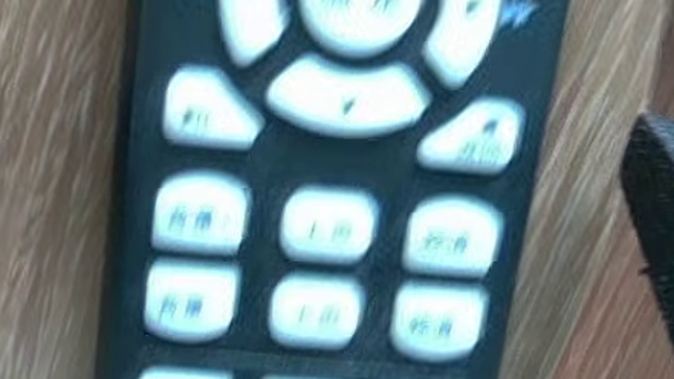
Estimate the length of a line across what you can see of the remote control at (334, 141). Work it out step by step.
Real size ≈ 5.0 cm
Opposite edges: (125, 121), (536, 162)
Size in the image = √((536 - 125)² + (162 - 121)²) = 413 px
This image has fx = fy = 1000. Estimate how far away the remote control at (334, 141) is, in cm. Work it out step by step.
Distance = focal length · real size / size in the image = 1000 · 5.0 / 413 = 12.1 cm
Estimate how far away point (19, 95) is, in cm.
13.3
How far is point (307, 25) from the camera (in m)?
0.115
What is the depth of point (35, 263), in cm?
14.0
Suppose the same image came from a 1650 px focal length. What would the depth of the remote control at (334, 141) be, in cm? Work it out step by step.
Distance = focal length · real size / size in the image = 1650 · 5.0 / 413 = 20.0 cm
